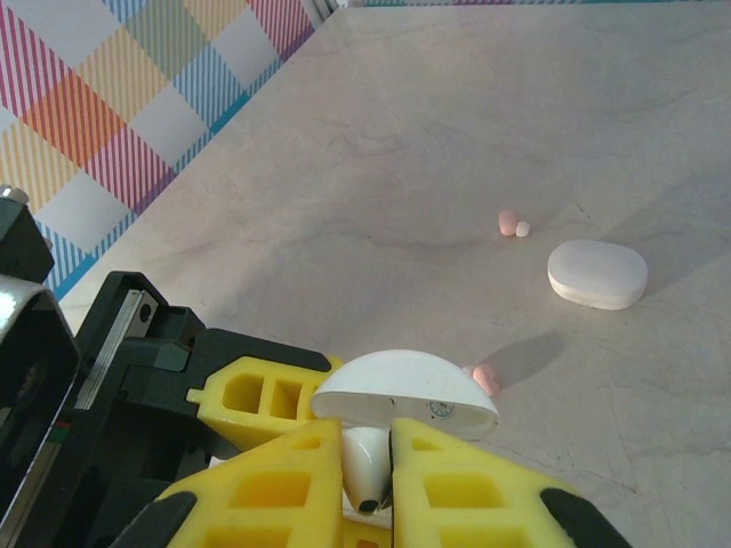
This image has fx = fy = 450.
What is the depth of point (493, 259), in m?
0.354
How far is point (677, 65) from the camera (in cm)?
38.3
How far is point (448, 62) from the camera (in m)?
0.520
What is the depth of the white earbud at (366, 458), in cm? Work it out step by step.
Real span ≈ 1.5 cm
Endpoints: (365, 427), (368, 512)
Span in the image = √((368 - 365)² + (512 - 427)²) = 85 px
Distance from the camera = focal length · real span / span in the image = 450 · 1.5 / 85 = 7.9 cm
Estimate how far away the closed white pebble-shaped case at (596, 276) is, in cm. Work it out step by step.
Real span ≈ 4.3 cm
Endpoints: (591, 306), (602, 242)
Span in the image = √((602 - 591)² + (306 - 242)²) = 65 px
Distance from the camera = focal length · real span / span in the image = 450 · 4.3 / 65 = 29.8 cm
